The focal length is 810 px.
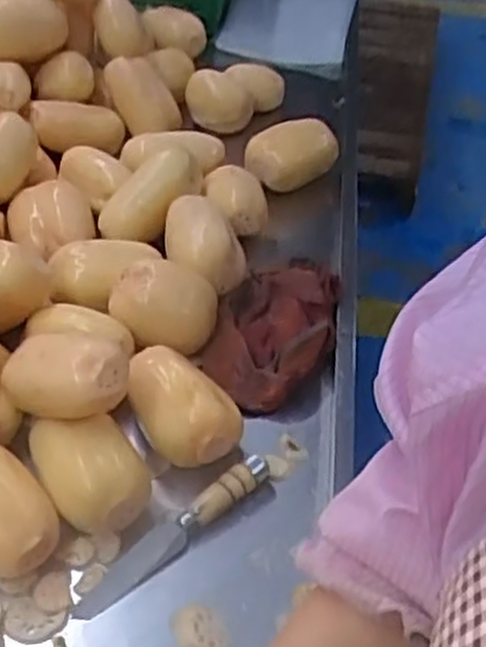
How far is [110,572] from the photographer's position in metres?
0.64

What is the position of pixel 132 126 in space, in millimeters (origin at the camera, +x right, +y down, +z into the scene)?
(-138, -245, 1029)

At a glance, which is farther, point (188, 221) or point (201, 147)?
point (201, 147)

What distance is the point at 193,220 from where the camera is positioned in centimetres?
84.6

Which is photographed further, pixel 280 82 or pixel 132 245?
pixel 280 82

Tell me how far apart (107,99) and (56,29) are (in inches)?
4.03

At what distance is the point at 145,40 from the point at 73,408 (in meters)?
0.64

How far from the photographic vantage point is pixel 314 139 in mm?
996

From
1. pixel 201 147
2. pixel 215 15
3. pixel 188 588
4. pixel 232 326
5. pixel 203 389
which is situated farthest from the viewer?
pixel 215 15

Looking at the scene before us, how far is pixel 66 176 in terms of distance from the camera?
90.4cm

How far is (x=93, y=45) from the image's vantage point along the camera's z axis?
1.02m

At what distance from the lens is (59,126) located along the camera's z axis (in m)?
0.96

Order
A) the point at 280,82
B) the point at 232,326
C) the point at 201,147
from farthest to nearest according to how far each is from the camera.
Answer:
1. the point at 280,82
2. the point at 201,147
3. the point at 232,326

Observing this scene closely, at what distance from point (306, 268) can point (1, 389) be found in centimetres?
36.2

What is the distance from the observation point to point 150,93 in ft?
3.38

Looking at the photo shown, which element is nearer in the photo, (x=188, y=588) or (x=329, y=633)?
(x=329, y=633)

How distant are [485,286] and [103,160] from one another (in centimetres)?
69.8

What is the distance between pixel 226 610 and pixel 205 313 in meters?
0.30

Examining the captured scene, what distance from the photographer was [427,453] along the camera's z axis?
329 mm

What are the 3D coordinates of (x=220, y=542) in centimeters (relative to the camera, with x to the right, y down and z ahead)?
(-1.9, 18.4, 66.8)

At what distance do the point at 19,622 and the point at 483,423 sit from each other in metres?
0.45

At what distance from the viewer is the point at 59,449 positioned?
0.66 m

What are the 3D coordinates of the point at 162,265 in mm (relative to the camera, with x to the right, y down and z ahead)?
(-76, -55, 775)
